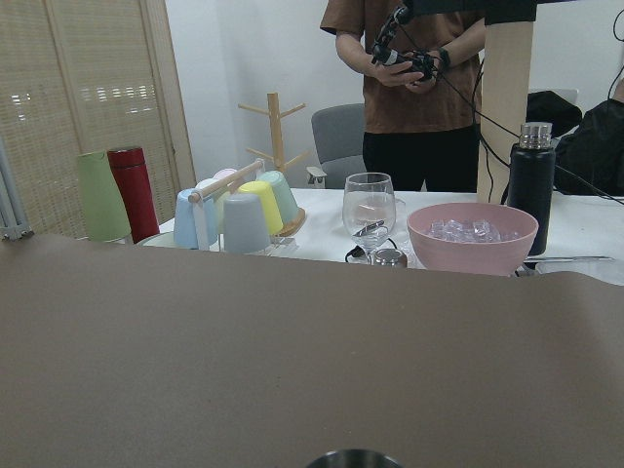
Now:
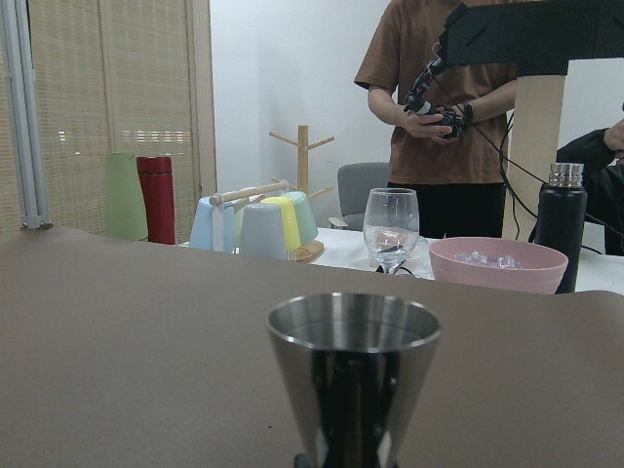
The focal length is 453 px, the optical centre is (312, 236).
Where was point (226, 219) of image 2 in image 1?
[207, 212]
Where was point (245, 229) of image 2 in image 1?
[227, 223]
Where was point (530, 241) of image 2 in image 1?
[503, 201]
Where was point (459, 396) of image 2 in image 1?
[439, 412]
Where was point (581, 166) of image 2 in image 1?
[549, 126]
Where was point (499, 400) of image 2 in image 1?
[474, 413]
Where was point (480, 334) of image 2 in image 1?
[456, 335]
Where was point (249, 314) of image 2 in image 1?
[243, 332]
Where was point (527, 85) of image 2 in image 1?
[496, 33]
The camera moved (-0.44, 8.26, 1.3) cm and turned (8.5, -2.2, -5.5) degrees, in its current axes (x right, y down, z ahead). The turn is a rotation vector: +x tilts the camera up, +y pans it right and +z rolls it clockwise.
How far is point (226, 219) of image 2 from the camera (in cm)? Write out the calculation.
Same point in image 1: (207, 212)
Lens distortion: small
With the camera's turn undone = (207, 212) rotated by (-8.5, 2.2, 5.5) degrees = (225, 270)
Parallax in y = 270 − 219 = 51 px
Pixels from centre = 270 − 236 = 34 px
Depth = (focal length × move down − pixels from centre × move ahead) / parallax = (453 × 8.26 − 34 × 1.3) / 51 = (3741.78 − 44.2) / 51 = 3697.58 / 51 = 72.5 cm
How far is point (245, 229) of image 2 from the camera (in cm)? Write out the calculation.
Same point in image 1: (227, 223)
Lens distortion: small
With the camera's turn undone = (227, 223) rotated by (-8.5, 2.2, 5.5) degrees = (243, 283)
Parallax in y = 283 − 229 = 54 px
Pixels from centre = 283 − 236 = 47 px
Depth = (focal length × move down − pixels from centre × move ahead) / parallax = (453 × 8.26 − 47 × 1.3) / 54 = (3741.78 − 61.1) / 54 = 3680.68 / 54 = 68.2 cm
